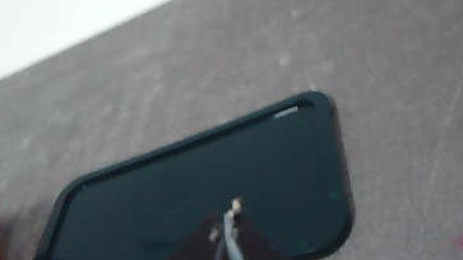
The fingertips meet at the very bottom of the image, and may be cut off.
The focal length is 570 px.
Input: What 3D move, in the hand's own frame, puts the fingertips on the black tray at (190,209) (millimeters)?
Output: left: 26 mm, down: 152 mm, forward: 277 mm
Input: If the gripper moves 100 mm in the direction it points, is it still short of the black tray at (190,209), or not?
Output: yes
